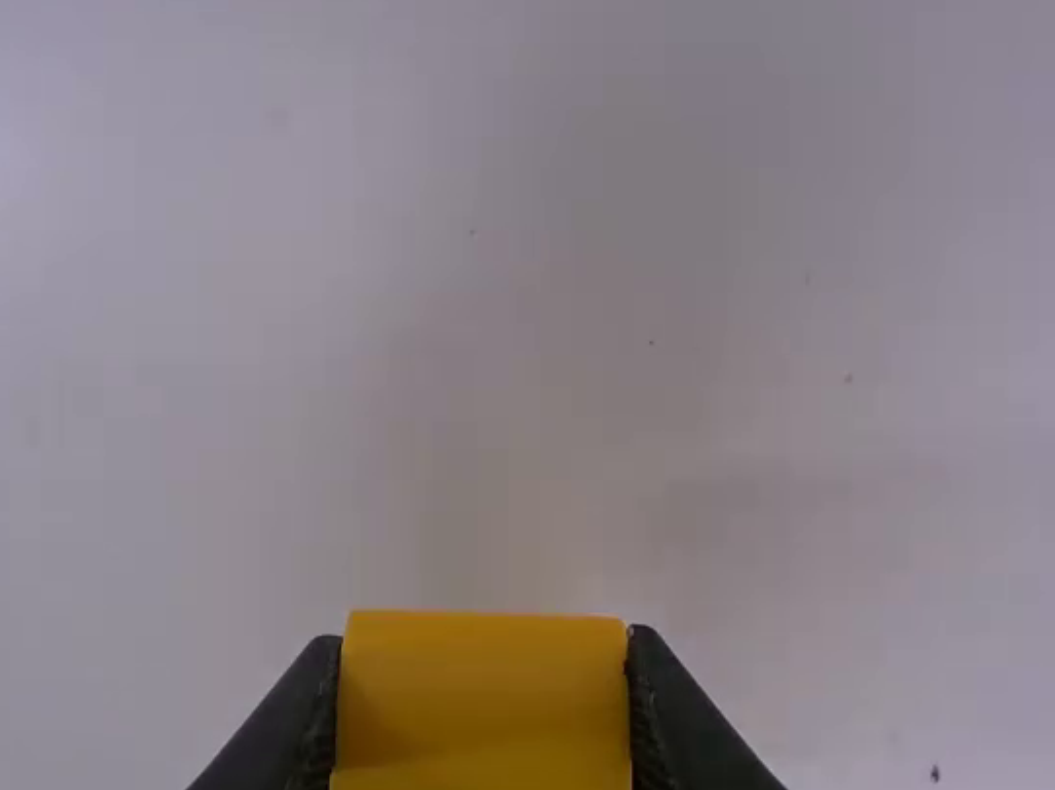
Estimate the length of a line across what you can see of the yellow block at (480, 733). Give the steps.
Actual size ≈ 3.1 cm
Edges: (338, 733), (626, 733)
Size in the image = 626 - 338 = 288 px
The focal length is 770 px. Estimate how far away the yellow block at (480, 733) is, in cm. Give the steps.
Depth = focal length * actual size / size in the image = 770 * 3.1 / 288 = 8.3 cm
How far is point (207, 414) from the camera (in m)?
0.129
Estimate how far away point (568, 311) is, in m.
0.121
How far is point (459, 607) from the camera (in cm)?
13.8
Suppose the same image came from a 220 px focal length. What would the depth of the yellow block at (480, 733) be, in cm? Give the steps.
Depth = focal length * actual size / size in the image = 220 * 3.1 / 288 = 2.4 cm
